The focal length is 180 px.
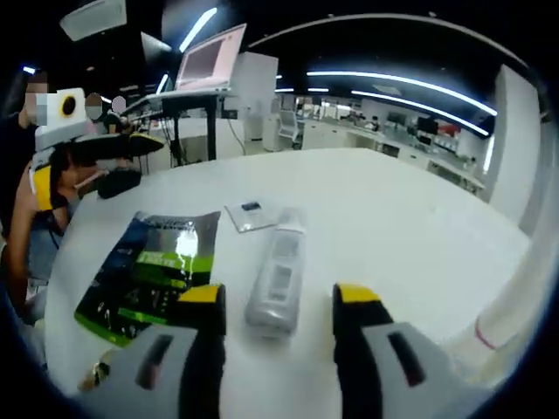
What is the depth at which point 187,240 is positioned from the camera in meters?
0.16

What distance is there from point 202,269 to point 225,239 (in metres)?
0.05

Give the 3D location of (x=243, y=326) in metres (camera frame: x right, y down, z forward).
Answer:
(-0.023, 0.077, 0.100)

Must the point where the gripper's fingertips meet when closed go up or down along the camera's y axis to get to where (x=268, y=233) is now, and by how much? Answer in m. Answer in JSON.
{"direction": "up", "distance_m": 0.029}

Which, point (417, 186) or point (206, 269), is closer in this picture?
point (206, 269)

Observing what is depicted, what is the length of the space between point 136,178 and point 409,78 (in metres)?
5.00

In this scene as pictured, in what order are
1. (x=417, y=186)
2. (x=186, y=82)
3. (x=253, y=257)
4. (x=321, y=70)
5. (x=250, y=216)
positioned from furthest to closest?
(x=321, y=70), (x=186, y=82), (x=417, y=186), (x=250, y=216), (x=253, y=257)

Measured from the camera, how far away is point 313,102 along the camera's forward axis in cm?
452.8

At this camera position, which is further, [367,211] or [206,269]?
[367,211]

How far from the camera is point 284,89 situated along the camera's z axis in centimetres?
451.3

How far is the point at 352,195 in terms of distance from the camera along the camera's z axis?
0.30 m

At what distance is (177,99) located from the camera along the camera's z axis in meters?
0.35

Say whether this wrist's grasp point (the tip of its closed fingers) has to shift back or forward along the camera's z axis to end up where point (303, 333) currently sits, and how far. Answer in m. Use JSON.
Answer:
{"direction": "back", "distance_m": 0.029}

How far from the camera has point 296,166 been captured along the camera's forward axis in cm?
41.2

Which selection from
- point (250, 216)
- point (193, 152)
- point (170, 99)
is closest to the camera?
point (250, 216)

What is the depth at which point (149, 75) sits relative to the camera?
3059 millimetres

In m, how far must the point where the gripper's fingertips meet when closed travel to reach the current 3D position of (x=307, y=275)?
0.02

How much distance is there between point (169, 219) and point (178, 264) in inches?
3.08

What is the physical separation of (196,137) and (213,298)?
196.0 centimetres

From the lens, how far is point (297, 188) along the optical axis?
0.988 ft

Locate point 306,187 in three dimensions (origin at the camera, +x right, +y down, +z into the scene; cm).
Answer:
(4.6, -3.6, 31.0)

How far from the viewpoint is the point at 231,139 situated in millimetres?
1845

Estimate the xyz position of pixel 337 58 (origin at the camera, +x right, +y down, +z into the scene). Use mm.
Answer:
(1440, -3694, 3214)

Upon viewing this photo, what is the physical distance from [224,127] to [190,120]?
381 mm

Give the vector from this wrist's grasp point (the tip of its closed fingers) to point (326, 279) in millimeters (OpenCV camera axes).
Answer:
(28, 4, 14)

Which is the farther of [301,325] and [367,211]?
[367,211]

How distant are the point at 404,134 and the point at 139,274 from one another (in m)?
5.62
